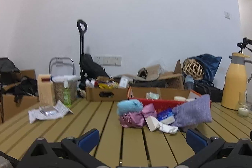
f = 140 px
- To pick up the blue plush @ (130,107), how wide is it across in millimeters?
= 41
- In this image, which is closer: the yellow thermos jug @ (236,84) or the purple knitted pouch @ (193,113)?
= purple knitted pouch
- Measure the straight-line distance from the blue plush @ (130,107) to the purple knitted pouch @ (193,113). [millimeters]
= 194
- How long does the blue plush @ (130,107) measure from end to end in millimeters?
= 82
